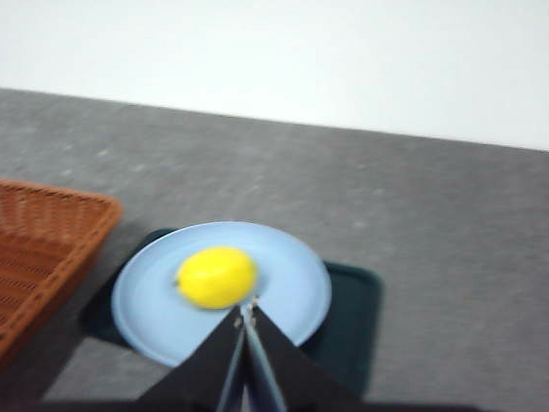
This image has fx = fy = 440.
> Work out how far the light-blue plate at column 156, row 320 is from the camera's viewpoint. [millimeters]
approx. 402 mm
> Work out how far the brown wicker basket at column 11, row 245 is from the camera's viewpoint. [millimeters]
approx. 491 mm
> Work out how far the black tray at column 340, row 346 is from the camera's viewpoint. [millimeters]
approx. 384 mm
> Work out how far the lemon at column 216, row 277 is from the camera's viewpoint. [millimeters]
approx. 383 mm
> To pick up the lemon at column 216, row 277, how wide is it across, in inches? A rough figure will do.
approx. 3 in
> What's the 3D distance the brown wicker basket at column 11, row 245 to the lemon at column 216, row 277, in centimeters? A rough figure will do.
approx. 26 cm
